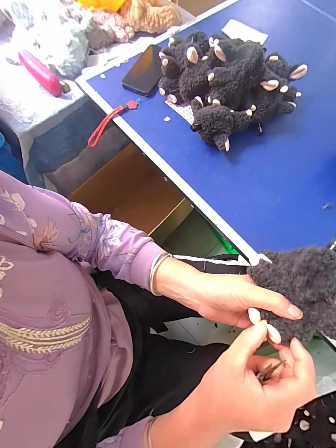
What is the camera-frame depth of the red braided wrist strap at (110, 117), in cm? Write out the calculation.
Edges: (88, 146), (139, 98)
True span across the line of sight: about 16.6 cm
Apparent span = sqrt((139 - 88)^2 + (146 - 98)^2) = 70 px
Focal length: about 220 px
Distance from the camera = focal length * true span / apparent span = 220 * 16.6 / 70 = 52.2 cm
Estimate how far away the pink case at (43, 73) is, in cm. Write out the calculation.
Edges: (18, 51), (62, 94)
True span across the line of sight: about 15.4 cm
Apparent span = sqrt((62 - 18)^2 + (94 - 51)^2) = 62 px
Distance from the camera = focal length * true span / apparent span = 220 * 15.4 / 62 = 54.6 cm
